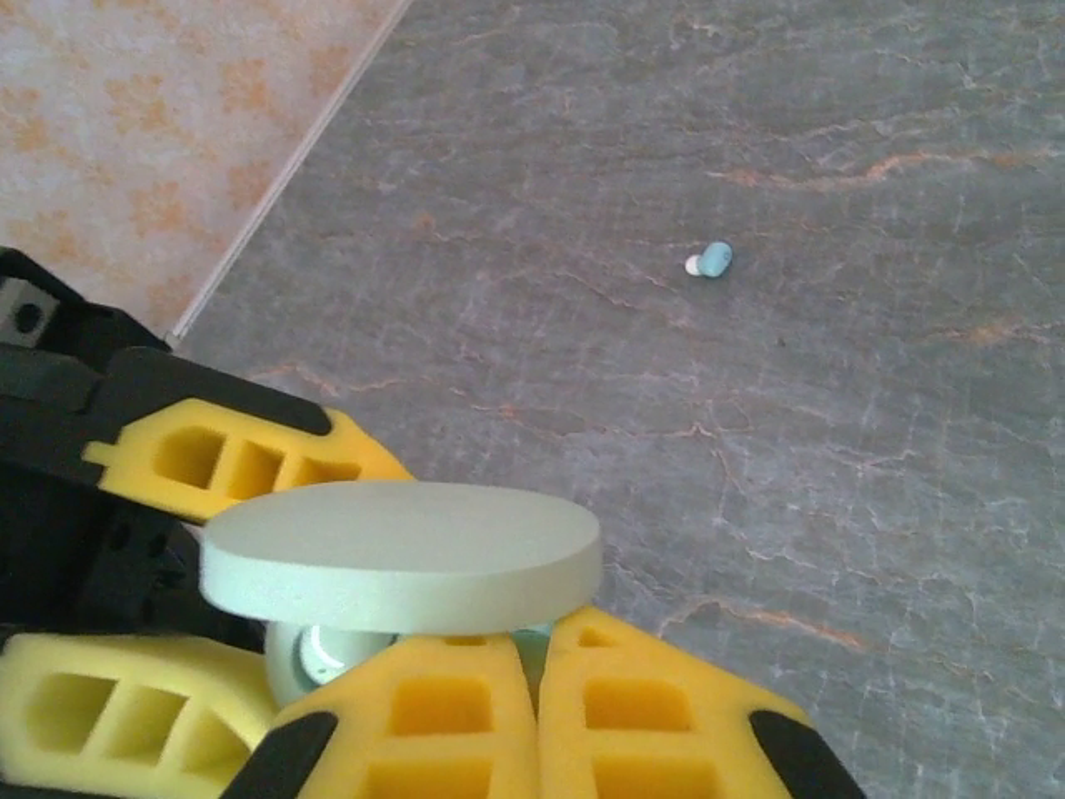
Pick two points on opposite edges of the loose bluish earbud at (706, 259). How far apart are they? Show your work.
Real size: about 2.6 cm
Opposite edges: (686, 259), (731, 259)
Size in pixels = 731 - 686 = 45 px
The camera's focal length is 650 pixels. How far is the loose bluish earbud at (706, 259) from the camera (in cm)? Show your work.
Distance = focal length * real size / size in pixels = 650 * 2.6 / 45 = 37.6 cm
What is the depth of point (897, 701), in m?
0.30
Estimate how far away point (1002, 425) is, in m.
0.31
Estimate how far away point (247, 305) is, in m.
0.57
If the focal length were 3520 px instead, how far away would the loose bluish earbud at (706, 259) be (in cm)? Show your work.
Distance = focal length * real size / size in pixels = 3520 * 2.6 / 45 = 203.4 cm
